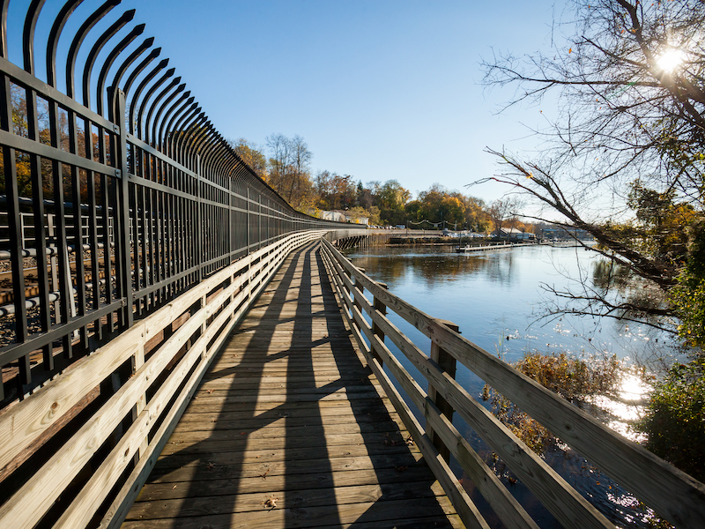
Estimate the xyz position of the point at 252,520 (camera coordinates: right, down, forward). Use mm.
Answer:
(-632, 1607, 2367)

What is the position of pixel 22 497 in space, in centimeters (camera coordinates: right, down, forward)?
(-118, 83, 130)

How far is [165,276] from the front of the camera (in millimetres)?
3694

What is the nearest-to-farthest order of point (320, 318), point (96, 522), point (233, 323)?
1. point (96, 522)
2. point (233, 323)
3. point (320, 318)

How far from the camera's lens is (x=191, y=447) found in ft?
10.2

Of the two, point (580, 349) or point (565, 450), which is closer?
point (565, 450)

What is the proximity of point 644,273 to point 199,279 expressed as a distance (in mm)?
7090

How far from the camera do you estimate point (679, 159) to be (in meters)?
5.69

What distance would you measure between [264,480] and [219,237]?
4375 mm

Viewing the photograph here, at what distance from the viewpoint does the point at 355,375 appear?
15.9ft

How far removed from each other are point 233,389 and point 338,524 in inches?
90.0

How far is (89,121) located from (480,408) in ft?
9.34

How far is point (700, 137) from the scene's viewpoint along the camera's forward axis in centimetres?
547

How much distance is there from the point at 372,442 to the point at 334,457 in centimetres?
39

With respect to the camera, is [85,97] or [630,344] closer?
[85,97]

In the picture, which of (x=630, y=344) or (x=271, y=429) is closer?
(x=271, y=429)

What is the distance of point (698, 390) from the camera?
542cm

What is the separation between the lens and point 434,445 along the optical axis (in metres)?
2.89

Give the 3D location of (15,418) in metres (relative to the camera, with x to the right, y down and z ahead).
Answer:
(-1.16, 0.53, 1.26)

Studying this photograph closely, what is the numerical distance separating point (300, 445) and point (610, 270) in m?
6.56

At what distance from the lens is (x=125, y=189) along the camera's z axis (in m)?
2.66

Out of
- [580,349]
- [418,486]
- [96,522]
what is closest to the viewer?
[96,522]

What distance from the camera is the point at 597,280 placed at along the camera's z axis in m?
9.26
